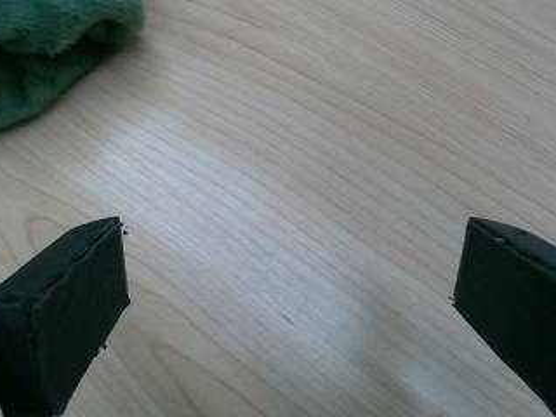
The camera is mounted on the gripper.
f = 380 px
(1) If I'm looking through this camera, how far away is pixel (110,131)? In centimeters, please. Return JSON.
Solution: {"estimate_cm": 14.8}
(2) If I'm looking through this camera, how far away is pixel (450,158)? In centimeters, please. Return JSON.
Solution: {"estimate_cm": 15.3}
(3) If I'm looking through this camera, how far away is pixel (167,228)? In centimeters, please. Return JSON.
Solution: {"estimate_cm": 13.3}
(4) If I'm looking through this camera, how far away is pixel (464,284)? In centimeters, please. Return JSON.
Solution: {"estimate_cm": 8.8}
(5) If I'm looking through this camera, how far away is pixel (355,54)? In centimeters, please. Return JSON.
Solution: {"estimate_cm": 17.3}
